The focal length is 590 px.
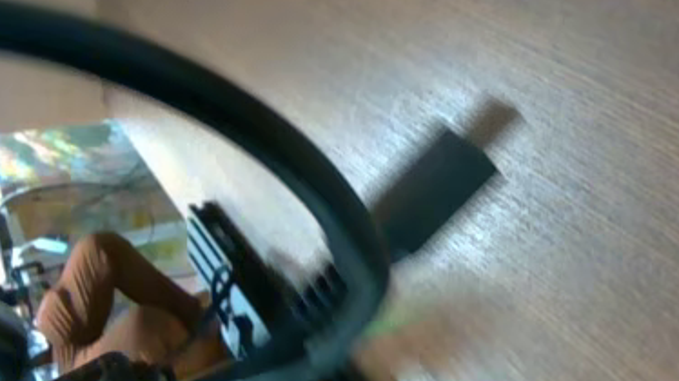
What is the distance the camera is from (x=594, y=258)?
22.1cm

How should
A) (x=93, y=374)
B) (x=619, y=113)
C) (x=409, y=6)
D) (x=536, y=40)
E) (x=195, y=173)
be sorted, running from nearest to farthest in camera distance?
(x=93, y=374) → (x=619, y=113) → (x=536, y=40) → (x=409, y=6) → (x=195, y=173)

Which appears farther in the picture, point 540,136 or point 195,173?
point 195,173

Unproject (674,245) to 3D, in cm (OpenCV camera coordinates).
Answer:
(11.7, 1.9, 19.2)

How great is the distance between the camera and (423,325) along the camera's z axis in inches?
12.76

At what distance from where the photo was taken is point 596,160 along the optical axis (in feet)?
0.696

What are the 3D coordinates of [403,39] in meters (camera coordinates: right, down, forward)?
(0.033, -0.076, 0.294)

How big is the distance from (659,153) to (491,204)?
86 mm

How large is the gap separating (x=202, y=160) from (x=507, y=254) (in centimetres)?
36.8

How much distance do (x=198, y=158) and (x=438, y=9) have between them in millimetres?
355

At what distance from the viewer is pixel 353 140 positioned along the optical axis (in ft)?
1.148

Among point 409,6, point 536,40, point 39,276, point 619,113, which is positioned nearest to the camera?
point 619,113

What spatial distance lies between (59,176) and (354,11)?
2.433 m

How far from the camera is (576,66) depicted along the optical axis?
0.213 metres

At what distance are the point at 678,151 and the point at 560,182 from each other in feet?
0.168

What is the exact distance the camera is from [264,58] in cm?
42.6

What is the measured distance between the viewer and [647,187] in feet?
0.646

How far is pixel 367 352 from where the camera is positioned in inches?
15.00

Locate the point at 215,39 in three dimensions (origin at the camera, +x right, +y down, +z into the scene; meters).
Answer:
(-0.098, -0.123, 0.490)

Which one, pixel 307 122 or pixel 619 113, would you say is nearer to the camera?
pixel 619 113

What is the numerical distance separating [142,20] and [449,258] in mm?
477

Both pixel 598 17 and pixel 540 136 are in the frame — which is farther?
pixel 540 136

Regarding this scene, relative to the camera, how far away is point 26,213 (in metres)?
2.307
